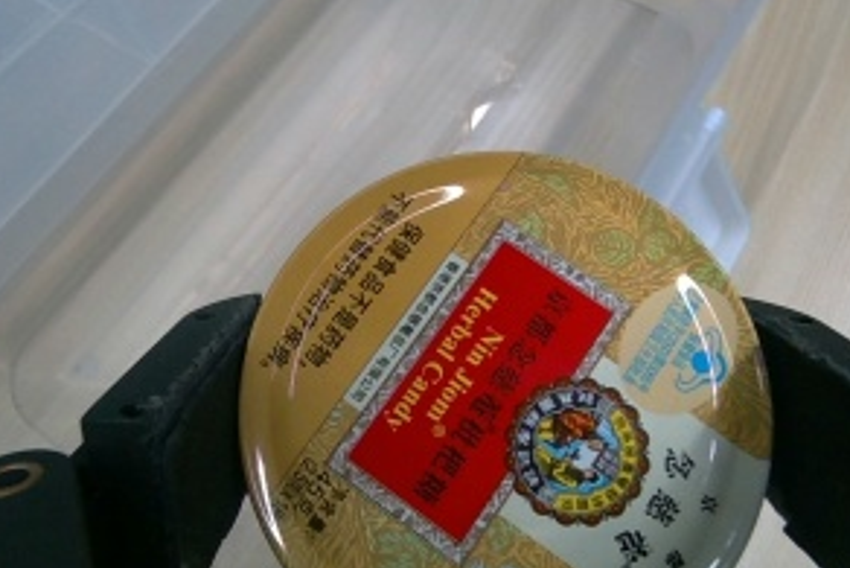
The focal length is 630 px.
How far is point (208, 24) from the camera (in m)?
0.309
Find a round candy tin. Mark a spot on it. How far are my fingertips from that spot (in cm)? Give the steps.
Where the fingertips would meet: pixel (490, 336), depth ≈ 11.4 cm
Round candy tin: pixel (507, 406), depth ≈ 7.7 cm
Forward = object depth - fingertip depth = 7.7 - 11.4 = -3.7 cm
Right of the fingertips ≈ -0.1 cm
Down from the fingertips ≈ 0.6 cm
Total distance = sqrt(forward^2 + right^2 + down^2) = sqrt((-3.7)^2 + (-0.1)^2 + 0.6^2) = 3.7 cm
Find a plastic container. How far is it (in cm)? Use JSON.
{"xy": [109, 112], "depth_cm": 29.2}
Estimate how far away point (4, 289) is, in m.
0.263
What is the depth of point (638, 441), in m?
0.077
